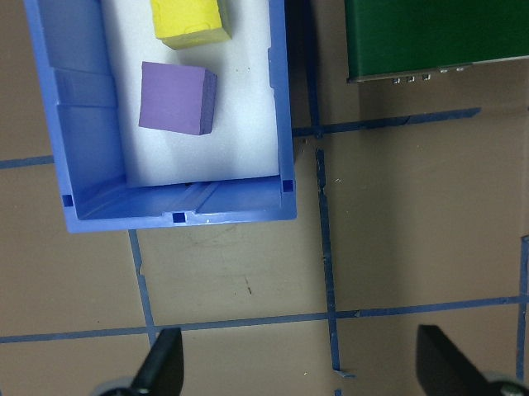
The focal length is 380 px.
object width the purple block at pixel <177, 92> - 72 mm.
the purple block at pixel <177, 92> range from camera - 350 mm.
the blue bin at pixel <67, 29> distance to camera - 334 mm.
